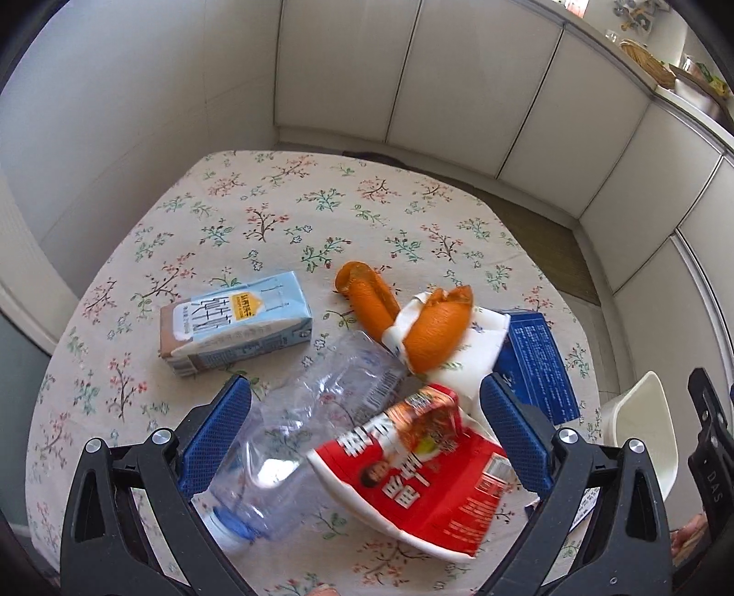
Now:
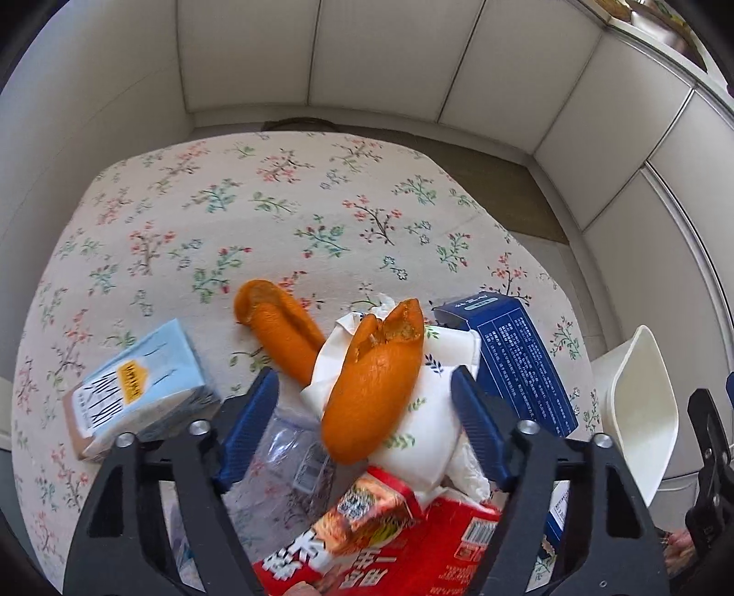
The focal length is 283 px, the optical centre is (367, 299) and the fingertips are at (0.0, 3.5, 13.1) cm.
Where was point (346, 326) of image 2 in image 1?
[421, 298]
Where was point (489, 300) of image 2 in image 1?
[519, 311]
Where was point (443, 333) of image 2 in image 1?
[485, 310]
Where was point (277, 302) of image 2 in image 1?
[370, 280]
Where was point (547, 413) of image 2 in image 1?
[555, 396]
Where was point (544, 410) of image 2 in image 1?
[554, 393]
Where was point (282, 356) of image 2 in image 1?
[368, 317]
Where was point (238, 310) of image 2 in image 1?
[338, 281]
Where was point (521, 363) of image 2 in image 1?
[539, 354]
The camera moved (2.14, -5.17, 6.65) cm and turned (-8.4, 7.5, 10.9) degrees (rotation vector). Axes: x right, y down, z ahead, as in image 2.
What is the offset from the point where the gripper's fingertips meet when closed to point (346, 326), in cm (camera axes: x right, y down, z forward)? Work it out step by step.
Match in image 1: (421, 298)
Lens distortion: small
With the camera's turn undone = (421, 298) rotated by (8.4, -7.5, -10.9) degrees = (379, 250)
Shift in y = 250 - 326 = -76 px
Pixels from centre = 250 - 299 = -49 px
Depth = (focal length × move down - pixels from centre × move ahead) / shift = (283 × (-5.17) - (-49) × 6.65) / (-76) = (-1463.11 - (-325.85)) / (-76) = -1137.26 / (-76) = 15.0 cm
Right of the camera = (x - centre x) × depth / focal length = (346 - 367) × 15.0 / 283 = -1.1 cm
Down from the camera = (y - centre y) × depth / focal length = (326 - 299) × 15.0 / 283 = 1.4 cm
From the fingertips = (right, down, depth) - fingertips = (-1.1, 1.4, 15.0) - (0.0, 3.5, 13.1) = (-1.1, -2.1, 1.9) cm
Between the fingers? no
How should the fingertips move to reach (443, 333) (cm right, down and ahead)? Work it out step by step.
Match in image 1: (485, 310)
Lens distortion: small
With the camera's turn undone = (485, 310) rotated by (8.4, -7.5, -10.9) degrees = (441, 251)
Shift in y = 251 - 333 = -82 px
Pixels from centre = 251 - 299 = -48 px
Depth = (focal length × move down - pixels from centre × move ahead) / shift = (283 × (-5.17) - (-48) × 6.65) / (-82) = (-1463.11 - (-319.2)) / (-82) = -1143.91 / (-82) = 14.0 cm
Right of the camera ≈ 3.9 cm
Down from the camera ≈ 1.7 cm
From the fingertips = (right, down, depth) - fingertips = (3.9, 1.7, 14.0) - (0.0, 3.5, 13.1) = (3.9, -1.8, 0.9) cm
Between the fingers? maybe
